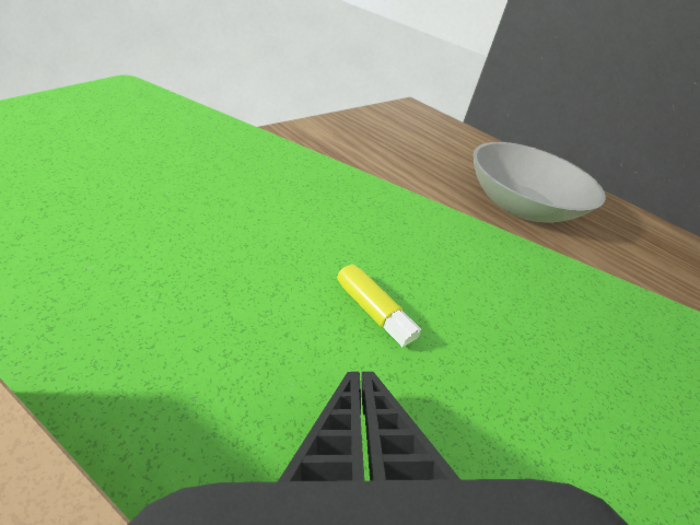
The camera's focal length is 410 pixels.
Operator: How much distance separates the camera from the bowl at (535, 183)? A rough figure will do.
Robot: 37 cm
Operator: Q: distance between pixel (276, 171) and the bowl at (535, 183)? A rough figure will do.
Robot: 23 cm
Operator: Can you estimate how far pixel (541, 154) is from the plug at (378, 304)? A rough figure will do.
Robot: 26 cm
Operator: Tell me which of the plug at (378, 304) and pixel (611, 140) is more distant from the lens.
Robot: Pixel (611, 140)
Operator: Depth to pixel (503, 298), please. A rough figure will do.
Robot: 25 cm
